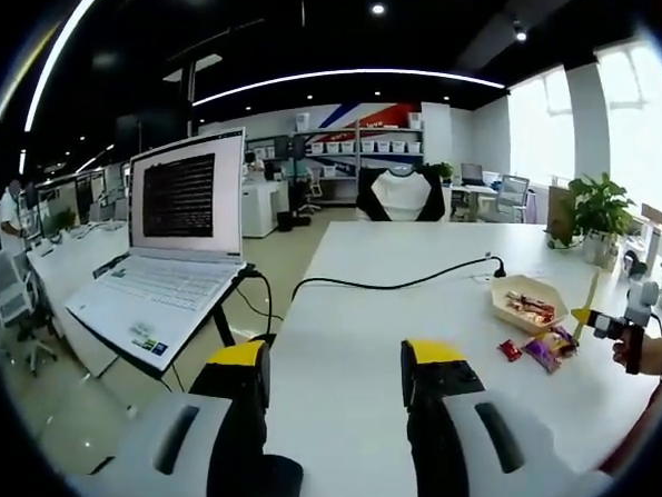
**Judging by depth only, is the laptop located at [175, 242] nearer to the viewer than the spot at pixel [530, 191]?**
yes

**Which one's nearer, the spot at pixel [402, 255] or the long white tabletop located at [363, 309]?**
I'd say the long white tabletop located at [363, 309].

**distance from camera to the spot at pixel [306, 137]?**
Estimated at 15.8 ft.

